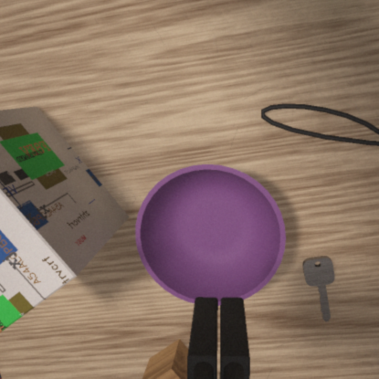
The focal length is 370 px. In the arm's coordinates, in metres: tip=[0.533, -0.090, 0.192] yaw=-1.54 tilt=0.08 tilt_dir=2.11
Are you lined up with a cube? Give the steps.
Cube: pixel (168, 362)
Spot straight below the gripper: (230, 221)
Offset right in the picture ~ -0.039 m
Offset up in the picture ~ -0.095 m
Picture right, in the arm's axes = (cos(yaw), sin(yaw)) = (cos(-1.54), sin(-1.54)) = (0.031, -1.000)
Picture up, in the arm's axes = (-sin(yaw), cos(yaw)) = (1.000, 0.031)
Move = offset right * picture right + offset up * picture up = -0.039 * (0.031, -1.000) + (-0.095) * (1.000, 0.031) = (-0.096, 0.036) m
New position = tip + move = (0.533, -0.090) + (-0.096, 0.036) = (0.437, -0.054) m
Length of the move = sqrt((-0.096)**2 + 0.036**2) = 0.103 m
Lined up (within 0.02 m)? 0.103 >= 0.02, so no
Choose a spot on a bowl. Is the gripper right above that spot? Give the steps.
Bowl: pixel (210, 234)
Spot straight below the gripper: (230, 221)
Offset right in the picture ~ -0.013 m
Offset up in the picture ~ -0.010 m
Picture right, in the arm's axes = (cos(yaw), sin(yaw)) = (cos(-1.54), sin(-1.54)) = (0.031, -1.000)
Picture up, in the arm's axes = (-sin(yaw), cos(yaw)) = (1.000, 0.031)
Move = offset right * picture right + offset up * picture up = -0.013 * (0.031, -1.000) + (-0.010) * (1.000, 0.031) = (-0.010, 0.013) m
New position = tip + move = (0.533, -0.090) + (-0.010, 0.013) = (0.523, -0.077) m
Length of the move = sqrt((-0.010)**2 + 0.013**2) = 0.016 m
Lined up (within 0.02 m)? 0.016 < 0.02, so yes
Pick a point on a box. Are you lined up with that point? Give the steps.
Box: pixel (8, 215)
Spot straight below the gripper: (230, 221)
Offset right in the picture ~ -0.097 m
Offset up in the picture ~ 0.028 m
Picture right, in the arm's axes = (cos(yaw), sin(yaw)) = (cos(-1.54), sin(-1.54)) = (0.031, -1.000)
Picture up, in the arm's axes = (-sin(yaw), cos(yaw)) = (1.000, 0.031)
Move = offset right * picture right + offset up * picture up = -0.097 * (0.031, -1.000) + 0.028 * (1.000, 0.031) = (0.025, 0.098) m
New position = tip + move = (0.533, -0.090) + (0.025, 0.098) = (0.558, 0.008) m
Length of the move = sqrt(0.025**2 + 0.098**2) = 0.101 m
Lined up (within 0.02 m)? 0.101 >= 0.02, so no
